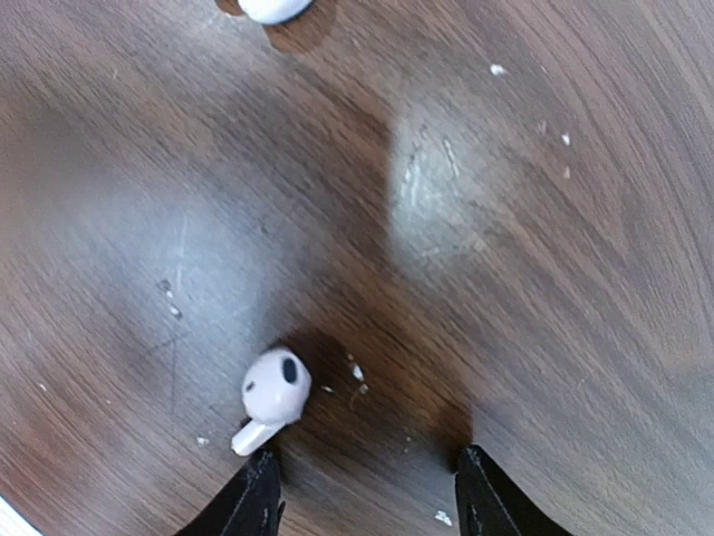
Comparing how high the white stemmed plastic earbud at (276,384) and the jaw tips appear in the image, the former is higher.
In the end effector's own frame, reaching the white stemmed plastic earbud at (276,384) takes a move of 1.9 centimeters left, 3.6 centimeters up and 0.6 centimeters back.
